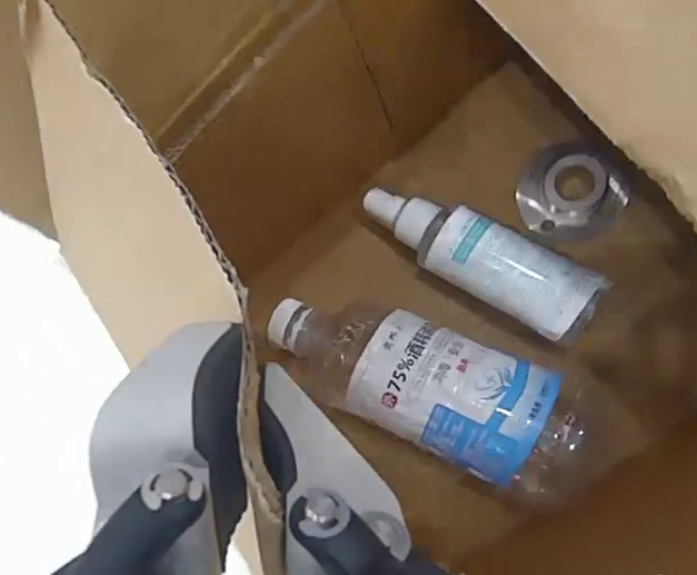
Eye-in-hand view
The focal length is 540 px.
What's the straight distance from the point at (683, 376) over to the small white spray bottle near (503, 263) in inches? Number only. 4.0
Which is closer: the point at (683, 376), the point at (347, 212)? point at (683, 376)
how much deeper in the frame is the small white spray bottle near (503, 263) than the point at (663, 77)
Use inches. Number only. 4.1
Please report the distance between the lens and the point at (651, 254). Use inches. Number only. 11.6
How far away from the viewer does the point at (378, 416) sit in inches? Number only. 11.2
Depth to the point at (494, 507), please. Use inches. Number only. 11.3
